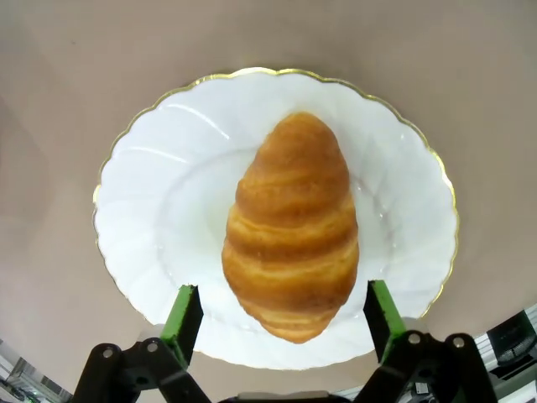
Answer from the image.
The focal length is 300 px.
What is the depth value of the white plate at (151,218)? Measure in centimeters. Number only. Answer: 17
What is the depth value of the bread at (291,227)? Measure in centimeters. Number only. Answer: 12
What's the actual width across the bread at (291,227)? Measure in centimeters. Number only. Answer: 6
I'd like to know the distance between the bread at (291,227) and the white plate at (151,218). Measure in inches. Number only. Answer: 4
